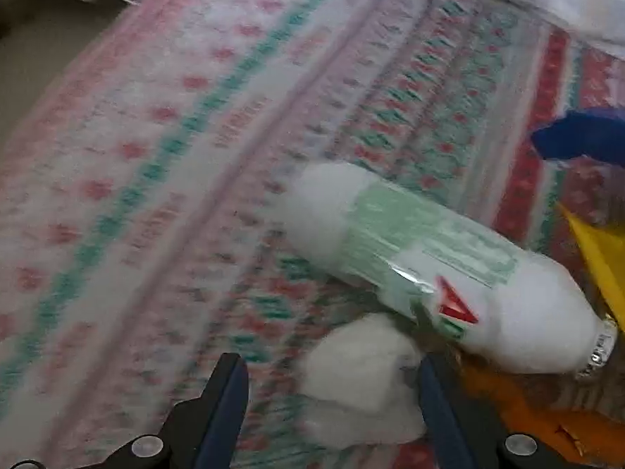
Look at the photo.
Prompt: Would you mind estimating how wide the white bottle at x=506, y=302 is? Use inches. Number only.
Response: 1.2

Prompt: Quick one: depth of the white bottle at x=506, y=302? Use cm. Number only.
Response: 11.4

